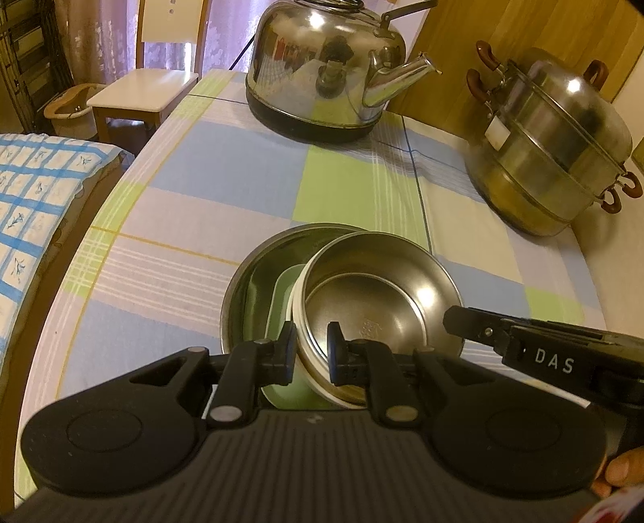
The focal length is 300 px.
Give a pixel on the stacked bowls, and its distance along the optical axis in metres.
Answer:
(378,305), 0.220 metres

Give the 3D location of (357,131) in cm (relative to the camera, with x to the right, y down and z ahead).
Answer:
(6.4, -18.5, 42.0)

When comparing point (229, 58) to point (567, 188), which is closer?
point (567, 188)

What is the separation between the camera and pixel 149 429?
4.9 cm

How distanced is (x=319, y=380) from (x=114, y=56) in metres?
1.857

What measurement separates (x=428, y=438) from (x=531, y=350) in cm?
8.5

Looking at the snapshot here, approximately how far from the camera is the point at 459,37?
0.389m

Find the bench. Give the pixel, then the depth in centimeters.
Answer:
(226,169), 34.8 centimeters

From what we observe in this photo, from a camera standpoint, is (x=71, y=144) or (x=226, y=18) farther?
(x=226, y=18)

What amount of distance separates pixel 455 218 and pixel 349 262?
270mm

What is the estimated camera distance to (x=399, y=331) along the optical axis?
0.214 m

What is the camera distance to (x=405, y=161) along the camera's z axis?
0.455 meters

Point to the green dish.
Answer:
[281,297]

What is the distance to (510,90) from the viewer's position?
1.098 feet

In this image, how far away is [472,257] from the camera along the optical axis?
0.371 m

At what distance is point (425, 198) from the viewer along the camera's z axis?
0.413m

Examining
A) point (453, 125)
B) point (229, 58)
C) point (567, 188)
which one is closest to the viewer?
point (567, 188)

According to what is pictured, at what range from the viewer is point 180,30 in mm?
969

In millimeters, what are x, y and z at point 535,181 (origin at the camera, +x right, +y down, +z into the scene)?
(337, -114, 359)

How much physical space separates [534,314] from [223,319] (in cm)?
40.9
